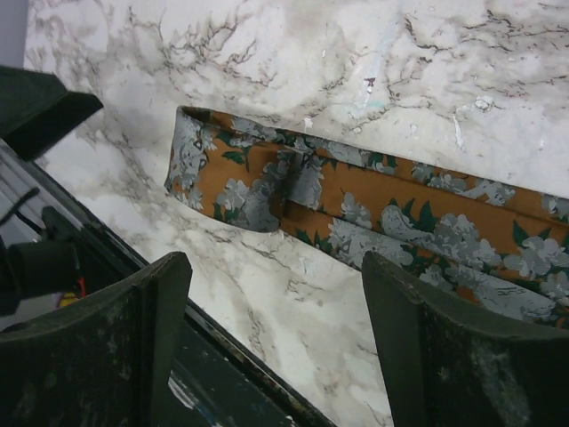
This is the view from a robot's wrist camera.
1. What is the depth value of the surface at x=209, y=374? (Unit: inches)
About 11.9 inches.
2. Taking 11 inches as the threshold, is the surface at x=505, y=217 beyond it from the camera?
No.
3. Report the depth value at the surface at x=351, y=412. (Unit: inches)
About 8.8 inches.
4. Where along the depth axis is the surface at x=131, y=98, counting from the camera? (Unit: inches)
About 13.4 inches.
